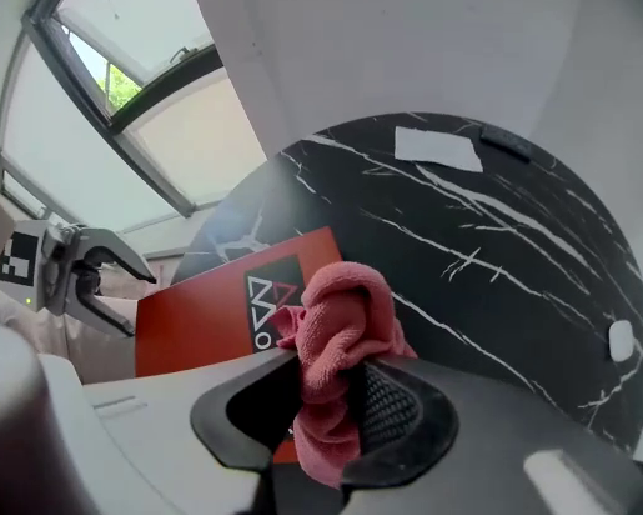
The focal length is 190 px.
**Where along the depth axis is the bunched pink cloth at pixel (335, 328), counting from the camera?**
8.9 cm

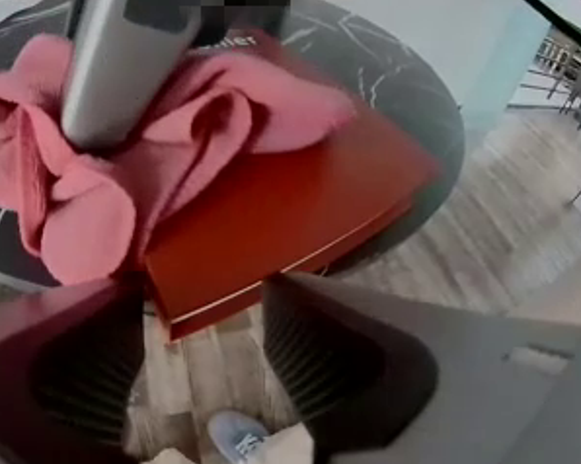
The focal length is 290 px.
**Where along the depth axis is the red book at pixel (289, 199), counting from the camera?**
13.1 cm

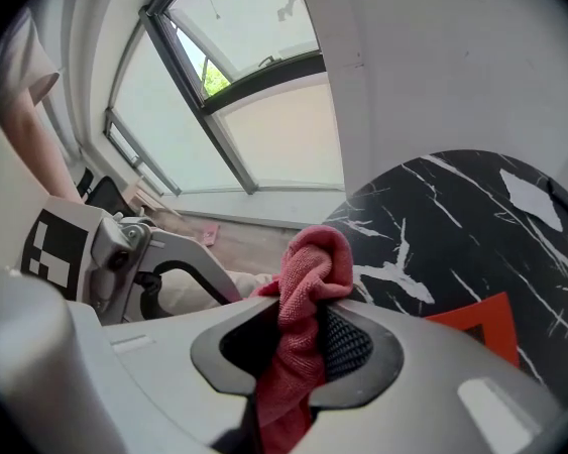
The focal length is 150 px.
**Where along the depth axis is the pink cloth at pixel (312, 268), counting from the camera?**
9.3 cm

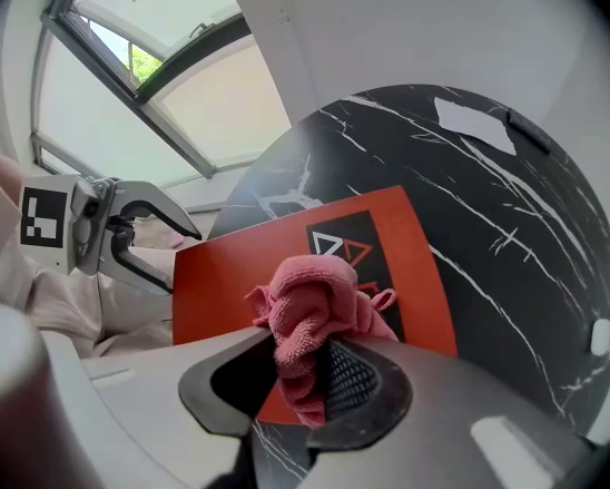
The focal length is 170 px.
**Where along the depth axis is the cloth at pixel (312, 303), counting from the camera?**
8.8 cm

